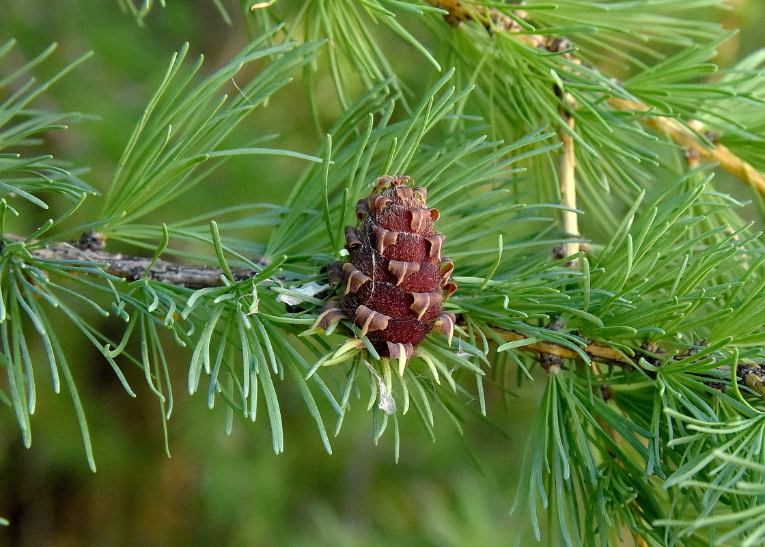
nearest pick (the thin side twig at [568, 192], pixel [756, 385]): pixel [756, 385]
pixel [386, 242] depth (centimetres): 13.0
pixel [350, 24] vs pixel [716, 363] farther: pixel [350, 24]
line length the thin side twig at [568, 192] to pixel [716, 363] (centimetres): 4.3
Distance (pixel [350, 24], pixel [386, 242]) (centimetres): 5.3
